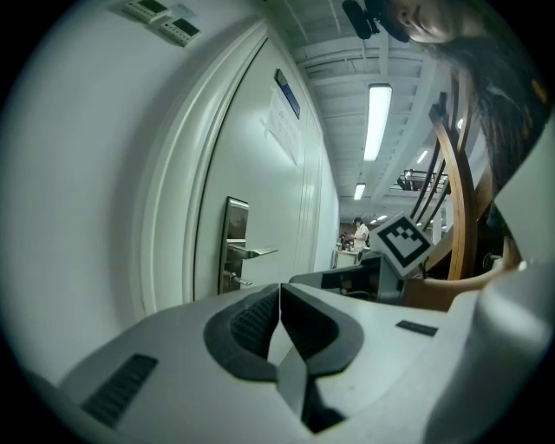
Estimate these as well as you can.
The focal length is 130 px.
Between the spot at pixel (390, 150) and the plate at (234, 248), how far is it?
=> 263.3 centimetres.
Taking depth into account, what's the distance between the spot at pixel (315, 209) and the spot at pixel (283, 179)?
=> 55.9 centimetres.
How far from the camera would you say the plate at (234, 248) is?
=> 30.6 centimetres.
Seen from the camera, which is farther off, the spot at pixel (390, 150) or the spot at pixel (166, 196)?
=> The spot at pixel (390, 150).
Can you estimate how far the spot at pixel (166, 196) is from the spot at pixel (253, 163)?
=> 25.8 centimetres.
Give me the depth of the spot at pixel (315, 209).
=> 101.4 centimetres.
Quick one: depth of the spot at pixel (253, 163)?
=> 36.3 centimetres.
For this photo, is the spot at pixel (283, 179) or the spot at pixel (167, 180) closer to the camera?
=> The spot at pixel (167, 180).
